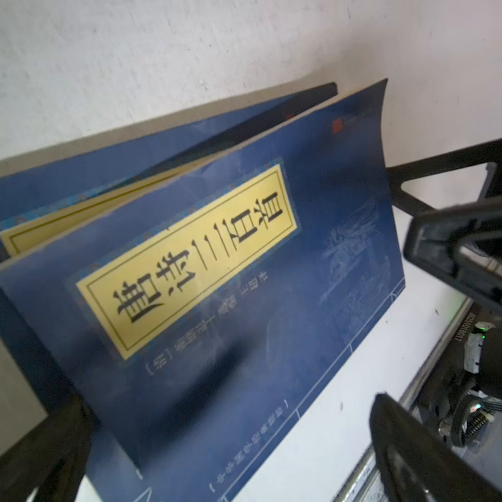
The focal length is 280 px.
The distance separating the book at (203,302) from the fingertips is 3.5 cm.
